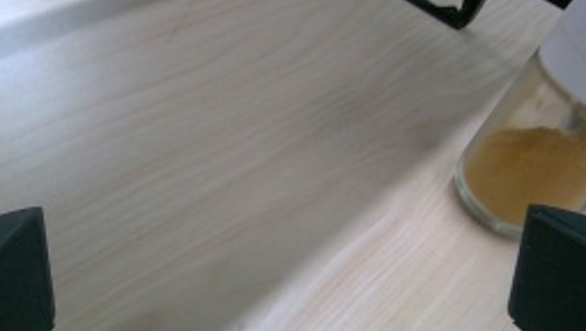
Which is farther away in this picture, the spot at pixel (309,93) or the spot at pixel (267,276)? spot at pixel (309,93)
Which is farther away in this picture, the spot at pixel (407,313) or the spot at pixel (288,79)? spot at pixel (288,79)
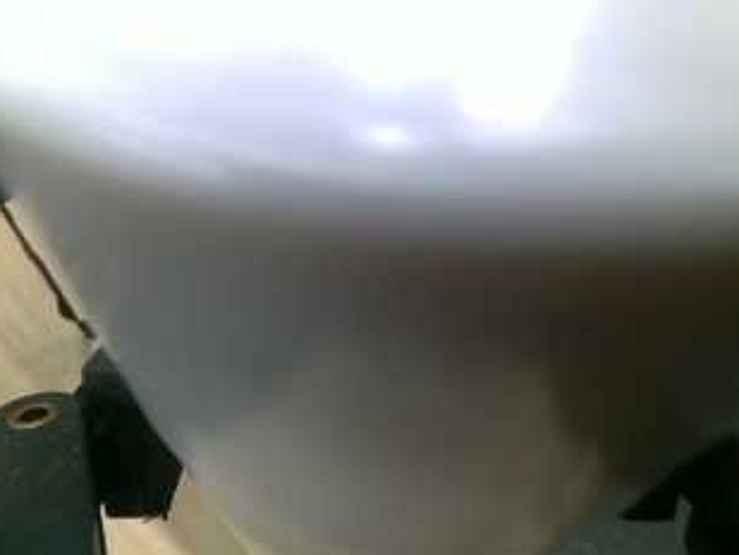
Which is farther away in this picture, the spot at pixel (80,355) or the spot at pixel (216,529)? spot at pixel (80,355)
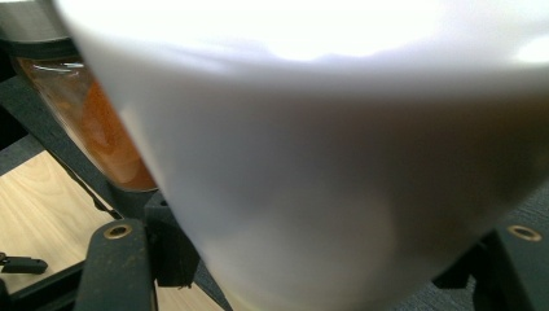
Which is farther away in this picture, the spot at pixel (58,237) or the spot at pixel (61,42)? spot at pixel (58,237)
